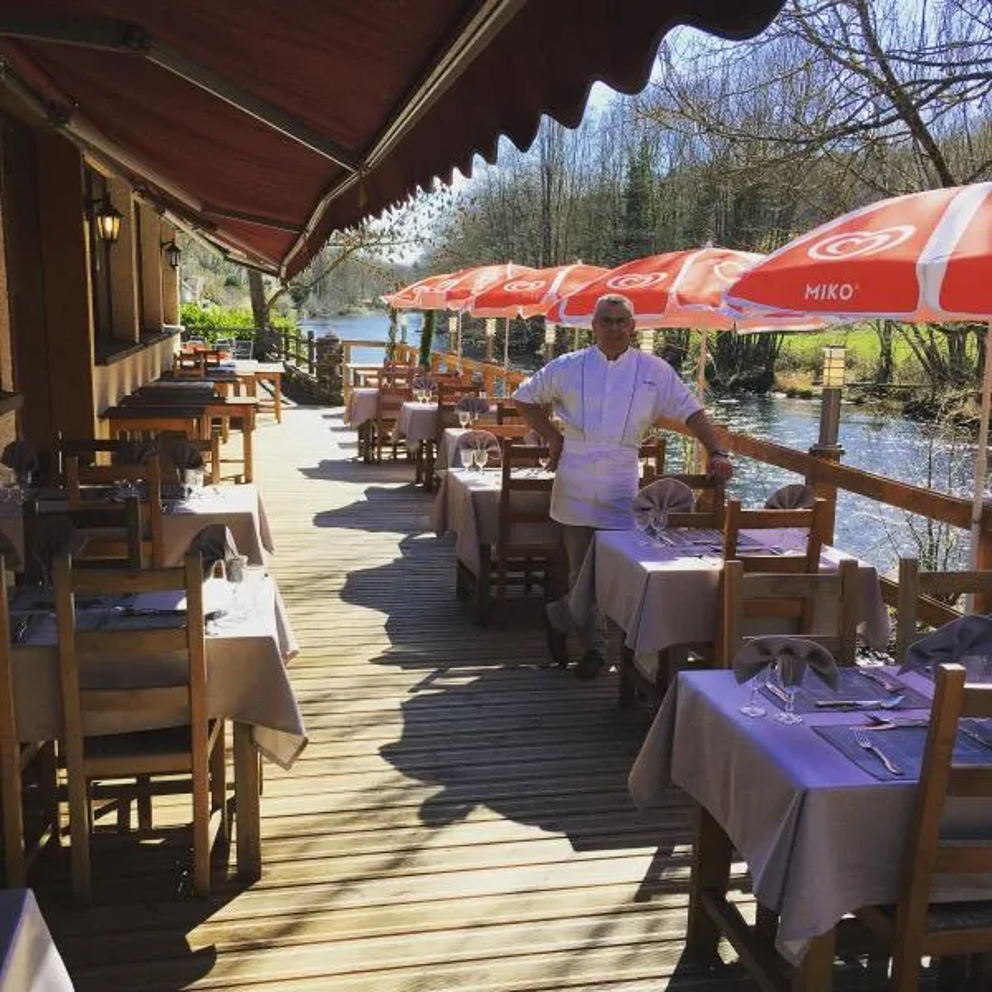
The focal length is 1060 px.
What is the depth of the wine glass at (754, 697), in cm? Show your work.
Edge pixels: (756, 675), (757, 717)
Physical span ≈ 11.2 cm
Apparent span = √((757 − 756)² + (717 − 675)²) = 42 px
Distance = focal length × physical span / apparent span = 1060 × 11.2 / 42 = 282.7 cm
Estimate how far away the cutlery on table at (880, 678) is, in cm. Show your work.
Edge pixels: (860, 666), (899, 692)
Physical span ≈ 13.4 cm
Apparent span = √((899 − 860)² + (692 − 666)²) = 47 px
Distance = focal length × physical span / apparent span = 1060 × 13.4 / 47 = 302.2 cm
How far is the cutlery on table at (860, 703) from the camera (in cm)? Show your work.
Edge pixels: (815, 706), (904, 701)
Physical span ≈ 23.6 cm
Apparent span = √((904 − 815)² + (706 − 701)²) = 89 px
Distance = focal length × physical span / apparent span = 1060 × 23.6 / 89 = 281.1 cm
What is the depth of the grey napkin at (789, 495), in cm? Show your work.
Edge pixels: (765, 502), (814, 502)
Physical span ≈ 22.7 cm
Apparent span = 814 − 765 = 49 px
Distance = focal length × physical span / apparent span = 1060 × 22.7 / 49 = 491.1 cm
